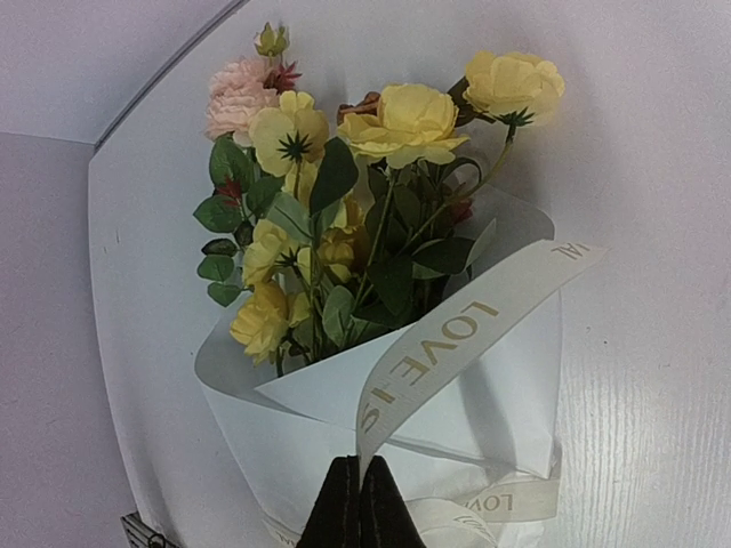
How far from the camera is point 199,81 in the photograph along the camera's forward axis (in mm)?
399

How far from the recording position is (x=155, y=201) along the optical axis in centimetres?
45.3

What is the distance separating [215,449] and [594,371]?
1.277 feet

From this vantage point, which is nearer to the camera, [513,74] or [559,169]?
[513,74]

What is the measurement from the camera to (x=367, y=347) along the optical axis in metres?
0.217

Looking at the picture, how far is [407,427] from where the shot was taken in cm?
21.9

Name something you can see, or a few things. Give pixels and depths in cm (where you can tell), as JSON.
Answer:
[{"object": "white paper", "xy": [286, 434], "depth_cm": 26.0}, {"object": "printed ribbon", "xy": [457, 331]}]

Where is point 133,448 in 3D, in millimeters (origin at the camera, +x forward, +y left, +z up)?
(550, 380, -294)

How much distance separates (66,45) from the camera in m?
0.363

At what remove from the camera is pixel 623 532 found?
0.574 feet

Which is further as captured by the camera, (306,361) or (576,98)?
(306,361)

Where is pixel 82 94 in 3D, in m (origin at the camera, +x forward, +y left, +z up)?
(0.484, 0.444, 0.293)

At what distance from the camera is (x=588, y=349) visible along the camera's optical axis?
0.196 m

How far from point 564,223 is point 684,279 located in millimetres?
79

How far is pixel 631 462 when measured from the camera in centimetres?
17.8

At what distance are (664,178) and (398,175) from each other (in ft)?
0.500

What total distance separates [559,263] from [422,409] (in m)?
0.123

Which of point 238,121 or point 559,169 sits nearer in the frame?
point 559,169
